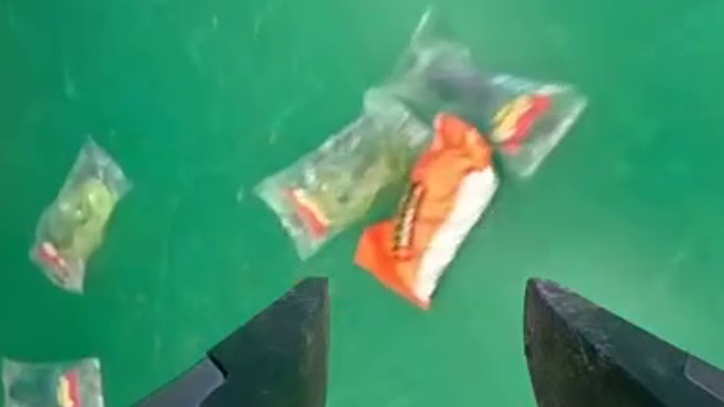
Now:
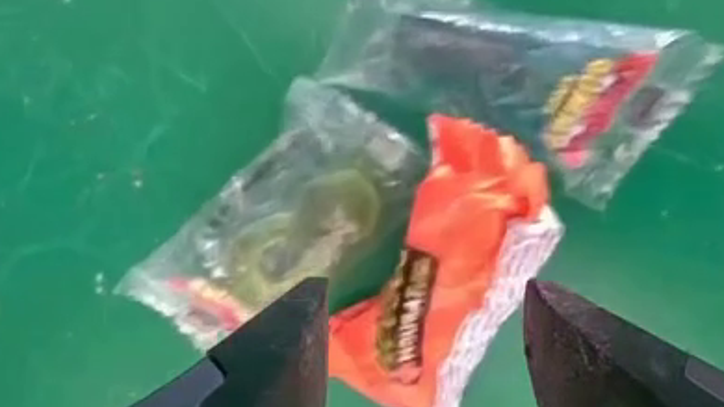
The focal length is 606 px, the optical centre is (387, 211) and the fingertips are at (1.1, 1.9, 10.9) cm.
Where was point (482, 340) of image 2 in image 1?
[450, 246]
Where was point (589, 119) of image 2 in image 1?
[517, 127]
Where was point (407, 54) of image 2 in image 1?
[431, 81]
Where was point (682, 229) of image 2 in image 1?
[572, 193]
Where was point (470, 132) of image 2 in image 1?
[456, 126]
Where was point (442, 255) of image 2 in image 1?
[429, 187]
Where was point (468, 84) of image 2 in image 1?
[459, 102]
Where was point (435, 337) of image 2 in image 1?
[420, 235]
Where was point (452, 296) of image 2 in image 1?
[431, 210]
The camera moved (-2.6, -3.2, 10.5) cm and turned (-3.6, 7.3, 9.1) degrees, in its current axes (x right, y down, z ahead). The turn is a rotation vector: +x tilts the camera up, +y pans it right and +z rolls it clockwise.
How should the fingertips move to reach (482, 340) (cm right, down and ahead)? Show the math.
Match in image 1: (450, 246)
Lens distortion: small
Without the rotation = (450, 246) rotated by (3.6, -7.3, -9.1) degrees = (375, 204)
Disparity in y = 204 - 340 = -136 px
Pixels from centre = 204 - 211 = -7 px
Depth = (focal length · move down - pixels from centre · move ahead) / disparity = (606 · (-3.2) - (-7) · 10.5) / (-136) = (-1939.2 - (-73.5)) / (-136) = -1865.7 / (-136) = 13.7 cm
Right of the camera = (x - centre x) · depth / focal length = (482 - 387) · 13.7 / 606 = 2.1 cm
Down from the camera = (y - centre y) · depth / focal length = (340 - 211) · 13.7 / 606 = 2.9 cm
Offset = (right, down, depth) - fingertips = (2.1, 2.9, 13.7) - (1.1, 1.9, 10.9) = (1.0, 1.0, 2.8) cm
Between the fingers? no
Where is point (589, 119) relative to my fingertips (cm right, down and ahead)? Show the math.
Match in image 1: (517, 127)
Lens distortion: small
Without the rotation = (517, 127) rotated by (3.6, -7.3, -9.1) degrees = (422, 76)
Disparity in x = 422 - 589 = -167 px
Pixels from centre = 422 - 387 = 35 px
Depth = (focal length · move right - pixels from centre · move ahead) / disparity = (606 · (-2.6) - 35 · 10.5) / (-167) = (-1575.6 - 367.5) / (-167) = -1943.1 / (-167) = 11.6 cm
Right of the camera = (x - centre x) · depth / focal length = (589 - 387) · 11.6 / 606 = 3.9 cm
Down from the camera = (y - centre y) · depth / focal length = (119 - 211) · 11.6 / 606 = -1.8 cm
Offset = (right, down, depth) - fingertips = (3.9, -1.8, 11.6) - (1.1, 1.9, 10.9) = (2.8, -3.7, 0.7) cm
Between the fingers? no
